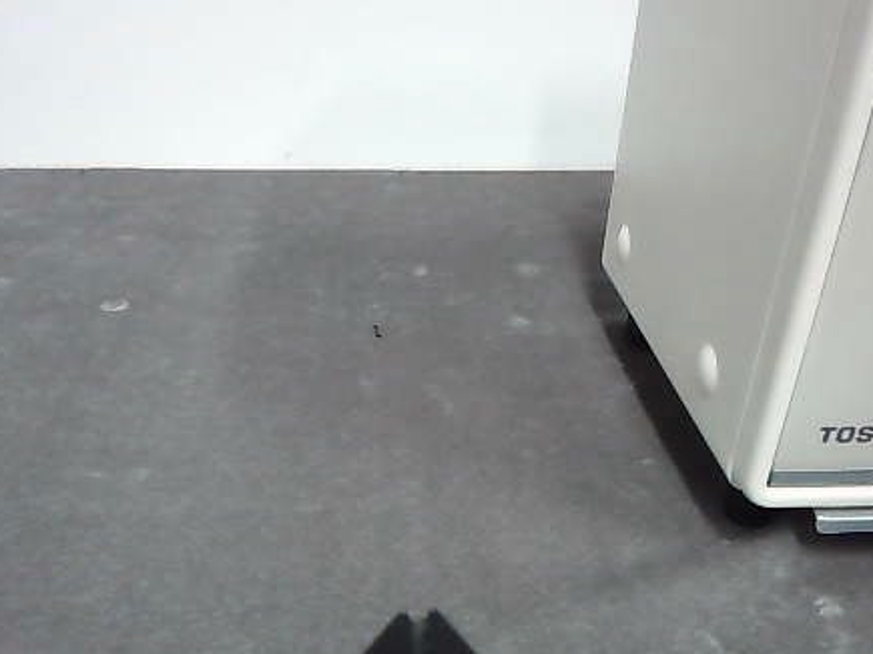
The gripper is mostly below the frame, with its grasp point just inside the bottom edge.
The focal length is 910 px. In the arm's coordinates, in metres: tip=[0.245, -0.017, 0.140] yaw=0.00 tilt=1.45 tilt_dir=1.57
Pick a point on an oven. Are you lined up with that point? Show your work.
Oven: at (767, 235)
Spot straight below the gripper: below the picture
Error right in the picture ~ 0.107 m
Error up in the picture ~ 0.186 m
Picture right, in the arm's axes = (cos(yaw), sin(yaw)) = (cos(0.00), sin(0.00)) = (1.000, 0.000)
Picture up, in the arm's axes = (-sin(yaw), cos(yaw)) = (0.000, 1.000)
Move = error right * picture right + error up * picture up = 0.107 * (1.000, 0.000) + 0.186 * (0.000, 1.000) = (0.107, 0.186) m
Target = tip + move = (0.245, -0.017) + (0.107, 0.186) = (0.352, 0.169) m
Distance to move = sqrt(0.107**2 + 0.186**2) = 0.215 m
Lined up (within 0.02 m)? 0.215 >= 0.02, so no
